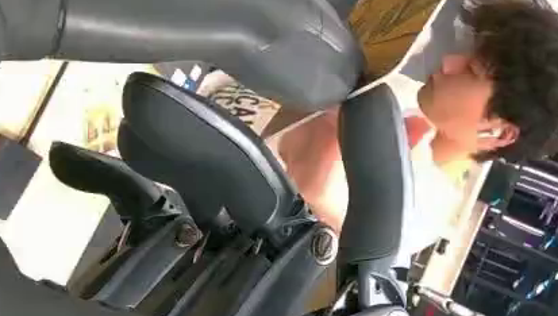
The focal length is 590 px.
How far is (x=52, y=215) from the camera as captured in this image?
647mm

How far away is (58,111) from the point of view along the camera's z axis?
0.598 meters

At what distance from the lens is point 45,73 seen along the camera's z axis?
576 mm

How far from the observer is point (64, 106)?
1.983ft

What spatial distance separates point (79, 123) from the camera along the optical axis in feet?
2.068
